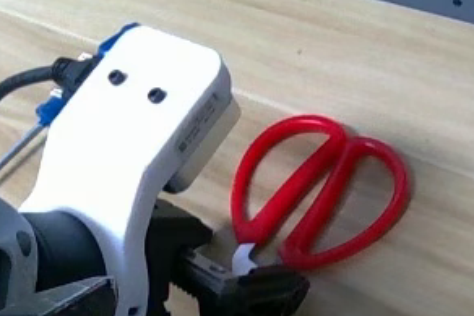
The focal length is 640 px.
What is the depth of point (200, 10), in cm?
42.5
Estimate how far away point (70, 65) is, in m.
0.24
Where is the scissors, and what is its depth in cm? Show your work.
Position in the image: (336, 158)
Endpoints: (230, 196), (409, 191)
Span in pixels = sqrt((409 - 230)**2 + (196 - 191)**2) = 179 px
Real span ~ 9.2 cm
Depth = focal length * real span / span in pixels = 640 * 9.2 / 179 = 32.9 cm
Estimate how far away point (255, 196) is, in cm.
33.7
